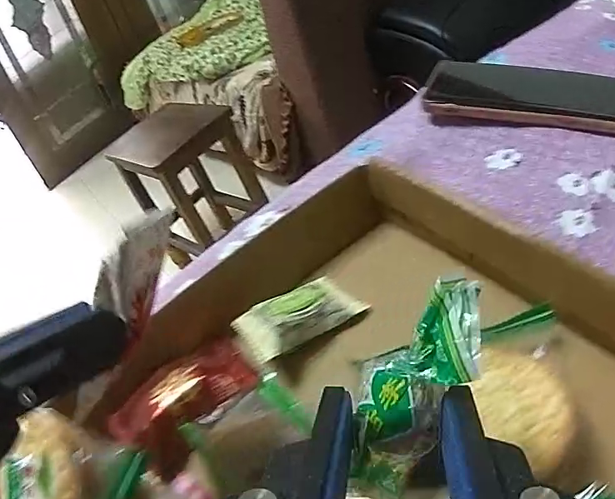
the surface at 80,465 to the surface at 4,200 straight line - 3379 mm
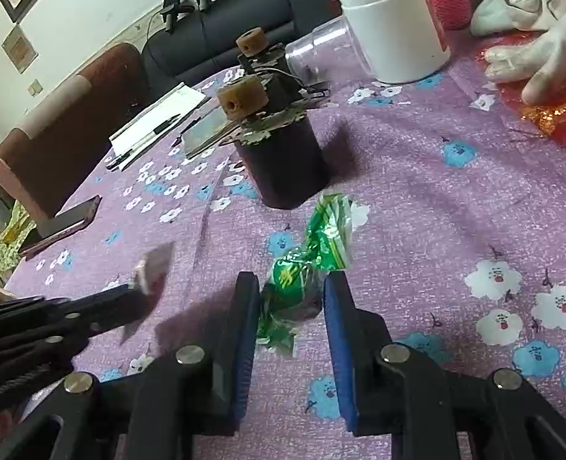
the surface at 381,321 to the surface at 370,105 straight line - 258 mm
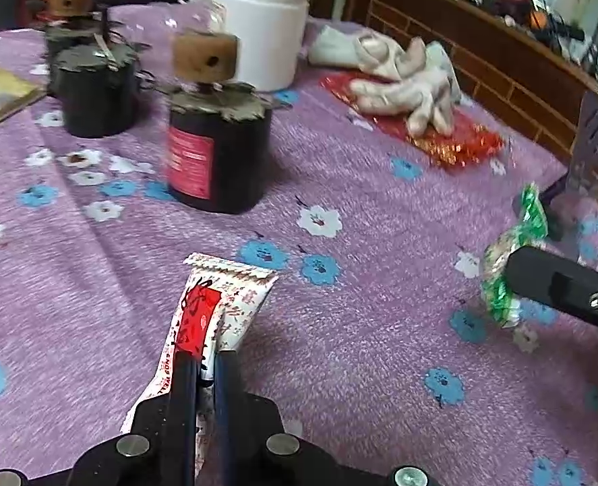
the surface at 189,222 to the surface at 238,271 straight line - 80 mm
